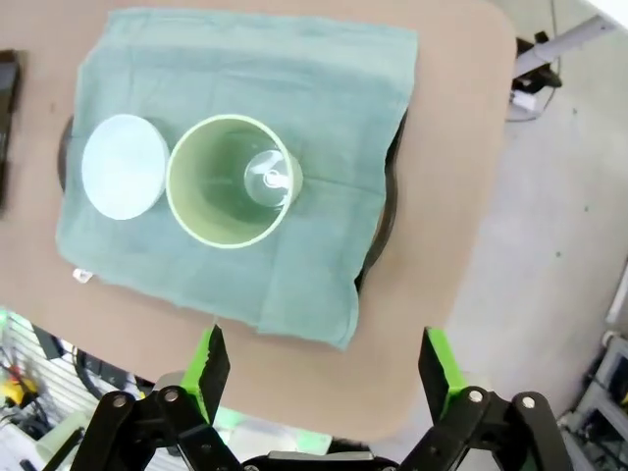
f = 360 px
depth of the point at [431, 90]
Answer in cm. 35.3 centimeters
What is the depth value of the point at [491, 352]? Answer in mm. 1275 millimeters
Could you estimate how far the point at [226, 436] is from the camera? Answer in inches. 23.7 inches
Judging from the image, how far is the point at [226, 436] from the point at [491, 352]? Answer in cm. 110.6 centimeters
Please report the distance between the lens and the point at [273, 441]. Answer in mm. 577 millimeters
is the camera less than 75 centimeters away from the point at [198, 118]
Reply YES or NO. YES
